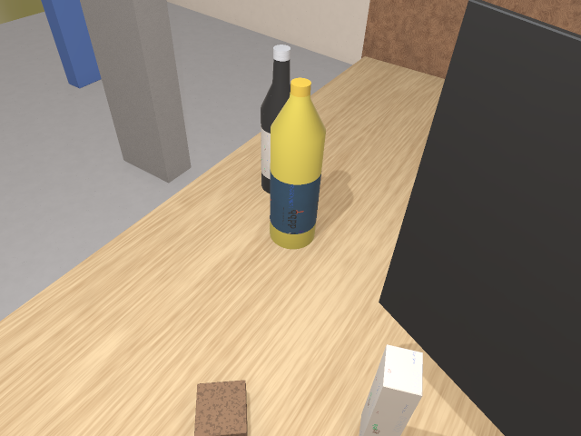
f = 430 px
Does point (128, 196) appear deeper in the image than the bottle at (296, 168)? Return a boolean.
true
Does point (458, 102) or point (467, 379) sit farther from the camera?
point (467, 379)
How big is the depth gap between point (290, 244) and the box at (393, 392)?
14.4 inches
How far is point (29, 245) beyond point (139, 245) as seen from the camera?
48.5 inches
